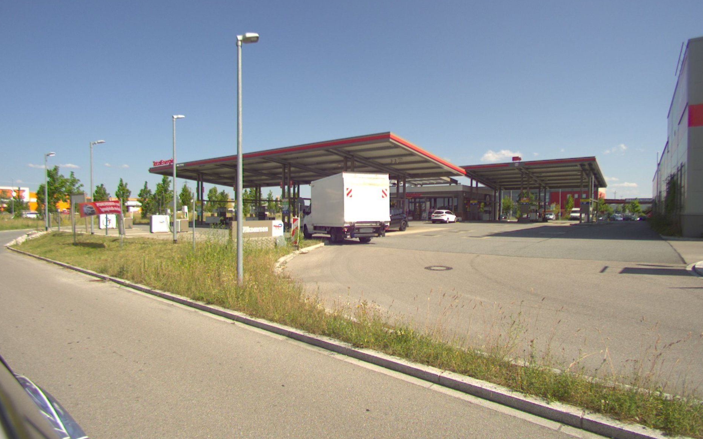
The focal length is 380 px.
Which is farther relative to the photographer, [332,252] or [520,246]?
[520,246]

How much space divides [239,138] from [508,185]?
176ft

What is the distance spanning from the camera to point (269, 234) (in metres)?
14.2

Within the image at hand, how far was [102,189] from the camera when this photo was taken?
53.3 meters

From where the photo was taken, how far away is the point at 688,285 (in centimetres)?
757

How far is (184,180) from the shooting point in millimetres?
45554

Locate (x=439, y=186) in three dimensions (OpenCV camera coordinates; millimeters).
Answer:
(11383, -4170, 48413)

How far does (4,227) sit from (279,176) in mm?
28067

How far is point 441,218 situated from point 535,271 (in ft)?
104

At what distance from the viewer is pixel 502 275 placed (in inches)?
378

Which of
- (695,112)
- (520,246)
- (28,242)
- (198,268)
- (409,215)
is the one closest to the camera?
(198,268)

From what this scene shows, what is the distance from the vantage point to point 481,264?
11.4 metres

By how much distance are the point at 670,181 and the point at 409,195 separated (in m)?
28.6

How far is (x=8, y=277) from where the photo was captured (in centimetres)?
1114

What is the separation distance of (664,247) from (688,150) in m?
6.69

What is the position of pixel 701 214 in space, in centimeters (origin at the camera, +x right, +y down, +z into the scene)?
(1629, -24, 1764)

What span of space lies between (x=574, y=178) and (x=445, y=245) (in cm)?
3761

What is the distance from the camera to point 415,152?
25.9 m

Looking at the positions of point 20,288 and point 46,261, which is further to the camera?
point 46,261

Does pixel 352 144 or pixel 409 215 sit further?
pixel 409 215

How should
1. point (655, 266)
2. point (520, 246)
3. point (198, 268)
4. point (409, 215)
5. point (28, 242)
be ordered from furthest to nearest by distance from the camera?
point (409, 215)
point (28, 242)
point (520, 246)
point (655, 266)
point (198, 268)

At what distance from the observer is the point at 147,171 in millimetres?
41980

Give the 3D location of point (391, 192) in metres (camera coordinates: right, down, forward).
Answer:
(1.82, -1.17, 16.93)
